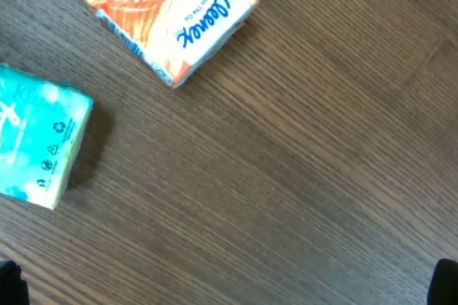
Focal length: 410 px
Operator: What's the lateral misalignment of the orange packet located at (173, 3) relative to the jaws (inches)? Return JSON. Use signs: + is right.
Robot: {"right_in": -0.9}
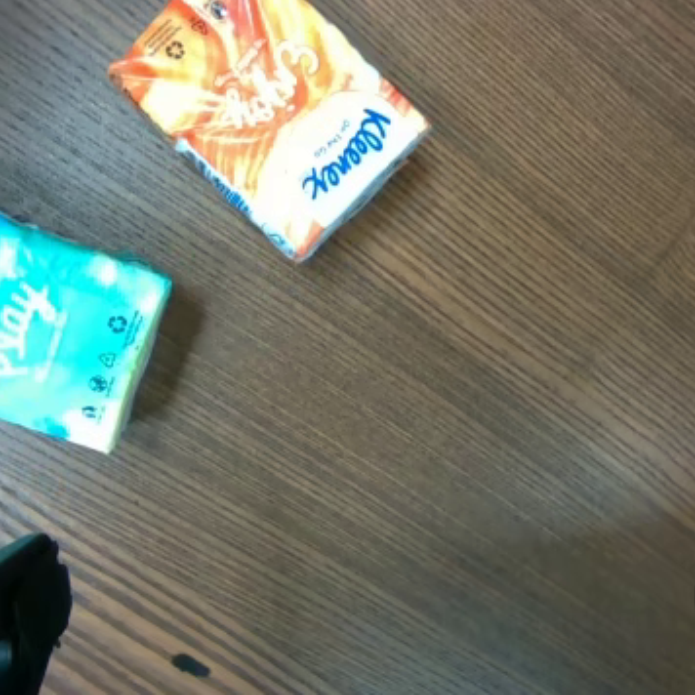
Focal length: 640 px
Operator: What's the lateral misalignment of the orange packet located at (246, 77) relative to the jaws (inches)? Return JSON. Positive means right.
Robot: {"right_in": -1.4}
